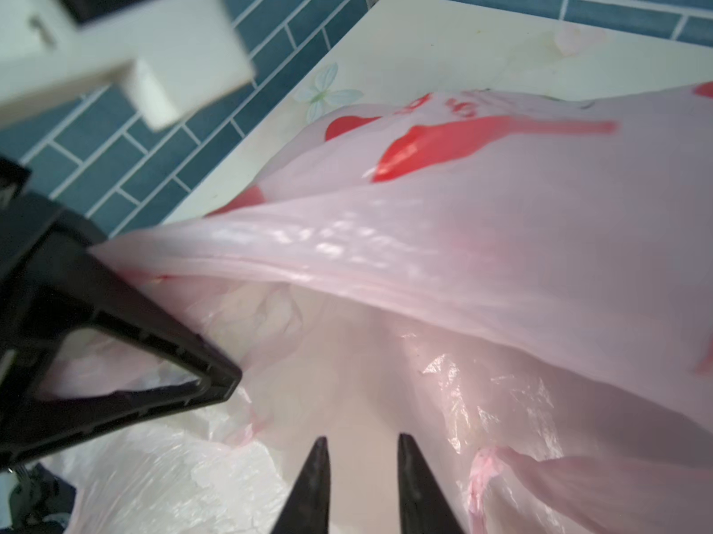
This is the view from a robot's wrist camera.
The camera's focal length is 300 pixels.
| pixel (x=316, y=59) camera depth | 54.6 cm. |
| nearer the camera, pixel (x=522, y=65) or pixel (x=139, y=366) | Pixel (x=139, y=366). |
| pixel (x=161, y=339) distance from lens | 9.5 cm. |
